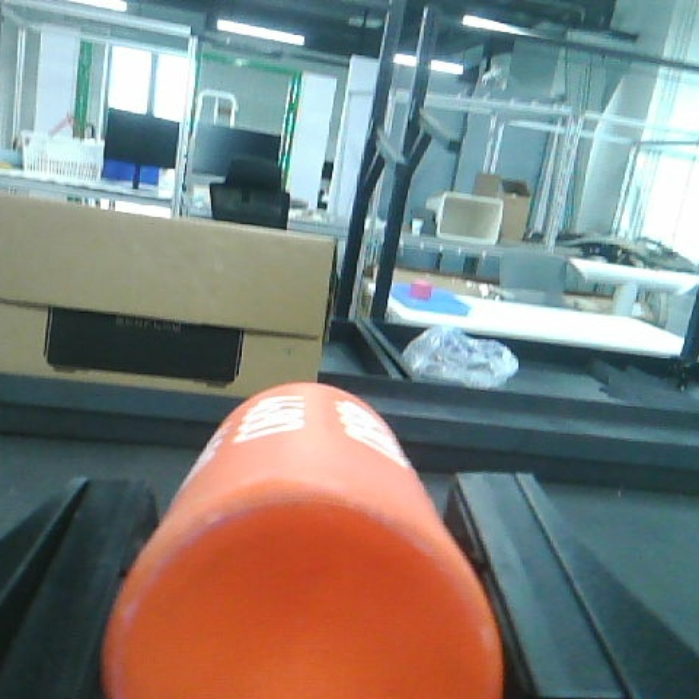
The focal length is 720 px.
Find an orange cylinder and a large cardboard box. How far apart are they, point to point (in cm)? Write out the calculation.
Orange cylinder: at (300, 574), depth ≈ 8.1 cm
Large cardboard box: at (74, 291), depth ≈ 87.2 cm
Offset in the image plane ≈ 26.7 cm
Depth offset = 87.2 - 8.1 = 79.1 cm
Distance = √(offset in the image plane² + depth offset²) = √(26.7² + 79.1²) = 83.5 cm
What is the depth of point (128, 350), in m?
0.896
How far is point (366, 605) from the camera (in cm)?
8.1
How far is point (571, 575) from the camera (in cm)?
8.4
